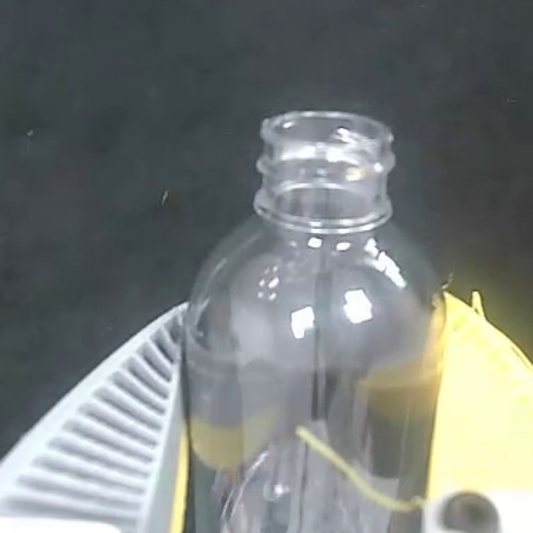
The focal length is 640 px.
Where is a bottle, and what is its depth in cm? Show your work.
Location: (314, 326)
Endpoints: (184, 343), (442, 343)
Span in the image = 442 - 184 = 258 px
Actual span ≈ 4.4 cm
Depth = focal length · actual span / span in the image = 640 · 4.4 / 258 = 10.9 cm
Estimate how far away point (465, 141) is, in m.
0.226
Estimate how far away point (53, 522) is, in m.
0.076
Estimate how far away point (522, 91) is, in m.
0.233
